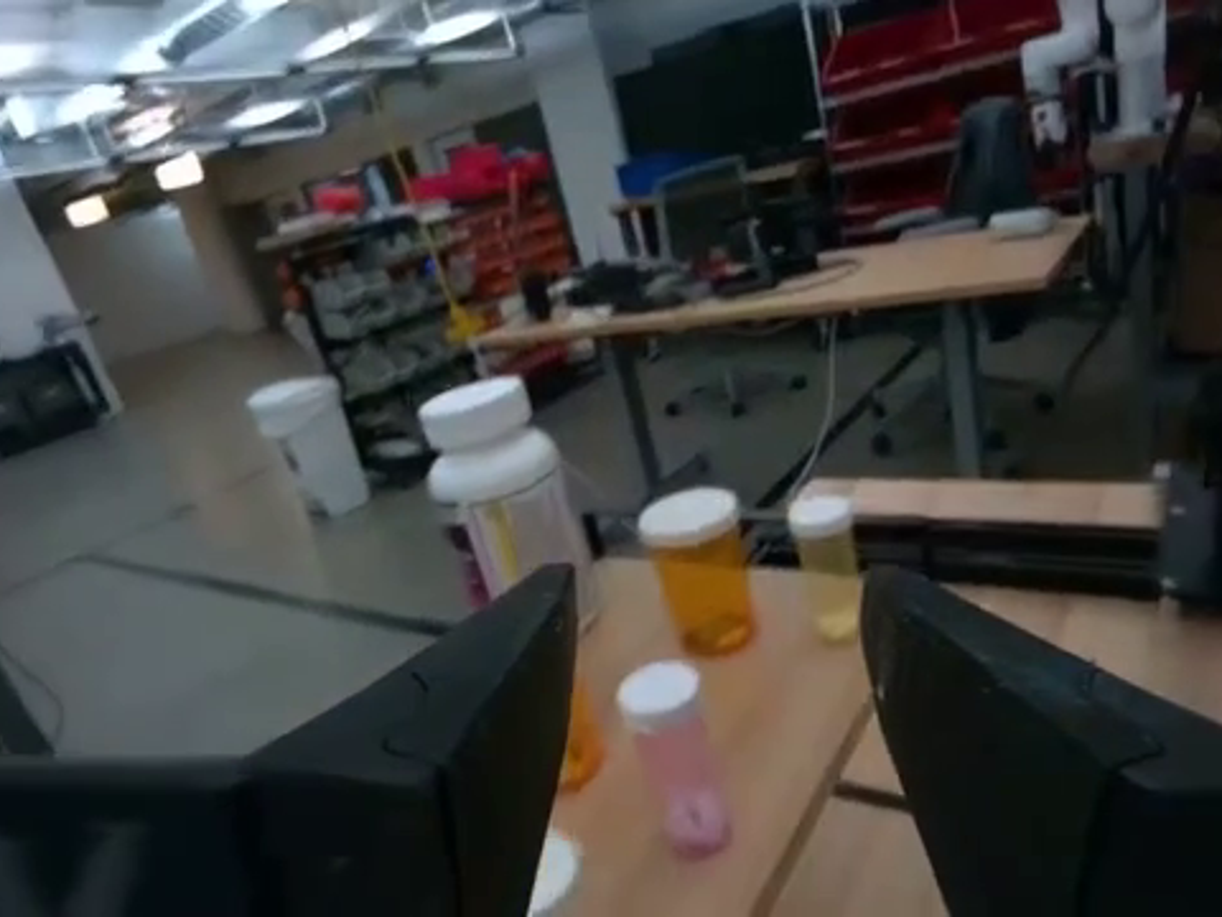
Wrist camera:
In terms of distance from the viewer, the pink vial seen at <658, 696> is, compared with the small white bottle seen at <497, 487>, closer.
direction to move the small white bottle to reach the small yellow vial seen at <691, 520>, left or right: right
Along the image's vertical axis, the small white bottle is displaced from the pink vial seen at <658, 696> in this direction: up.
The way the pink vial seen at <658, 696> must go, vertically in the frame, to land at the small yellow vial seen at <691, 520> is up.
